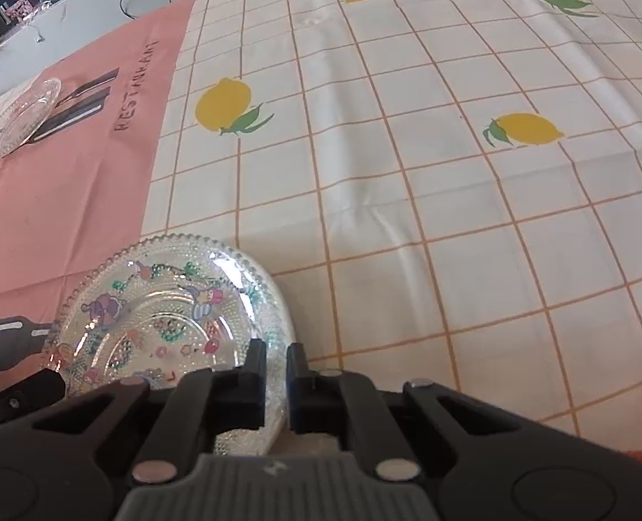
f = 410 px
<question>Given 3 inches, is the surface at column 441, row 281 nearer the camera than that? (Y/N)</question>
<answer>N.</answer>
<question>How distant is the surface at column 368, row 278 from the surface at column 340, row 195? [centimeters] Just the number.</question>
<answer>5.3</answer>
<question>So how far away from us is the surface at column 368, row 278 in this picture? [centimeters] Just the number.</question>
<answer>19.5</answer>
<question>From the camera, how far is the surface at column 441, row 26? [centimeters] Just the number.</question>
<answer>28.2</answer>
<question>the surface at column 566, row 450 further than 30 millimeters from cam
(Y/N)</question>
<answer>Y.</answer>
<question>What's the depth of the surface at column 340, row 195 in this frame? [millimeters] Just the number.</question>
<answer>222</answer>
